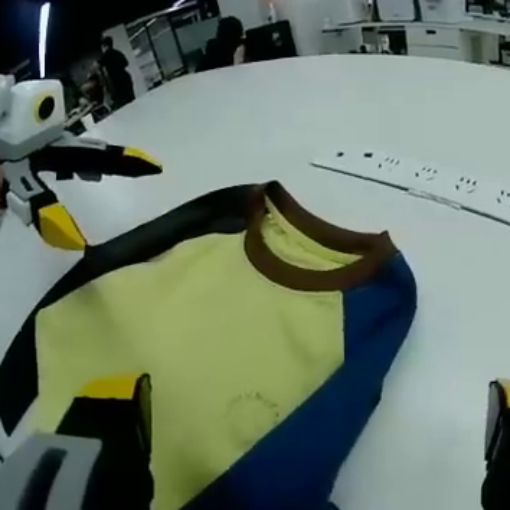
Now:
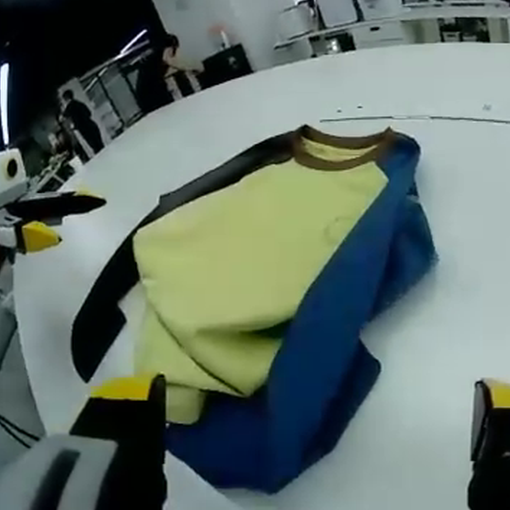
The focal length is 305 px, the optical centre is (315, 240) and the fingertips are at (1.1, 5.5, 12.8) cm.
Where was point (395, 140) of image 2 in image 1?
[384, 263]
